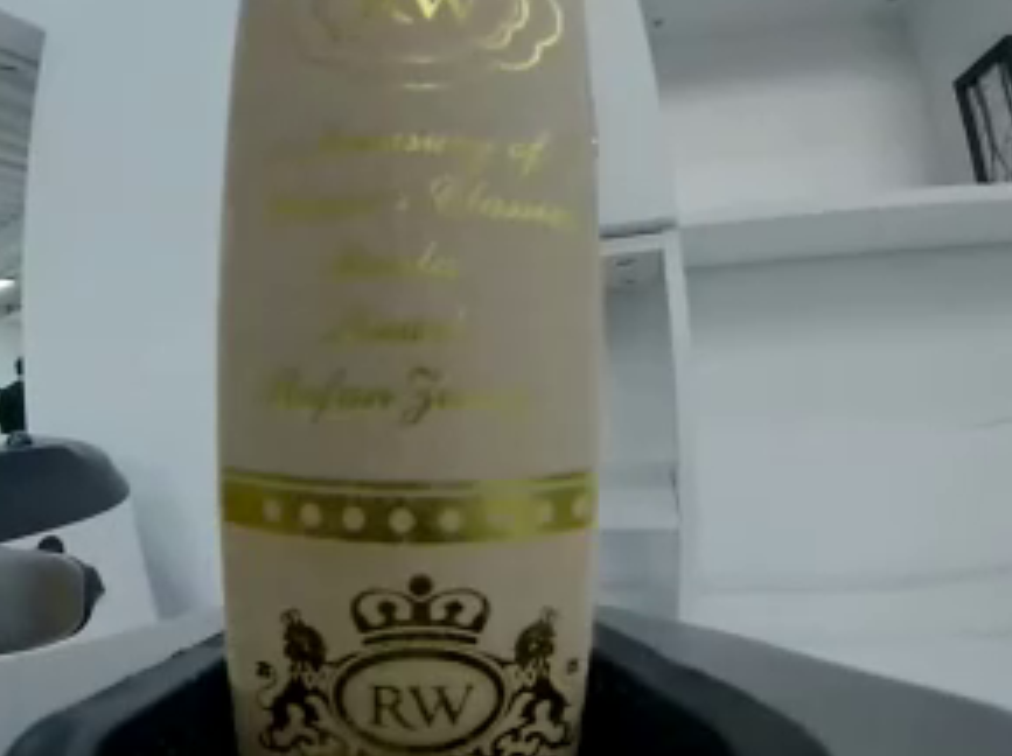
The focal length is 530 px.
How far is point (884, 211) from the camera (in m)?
0.364
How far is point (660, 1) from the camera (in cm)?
54.5
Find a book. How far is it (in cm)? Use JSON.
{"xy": [418, 267], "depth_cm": 5.7}
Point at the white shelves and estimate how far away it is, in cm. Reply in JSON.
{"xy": [901, 215], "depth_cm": 36.8}
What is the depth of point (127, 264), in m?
1.077
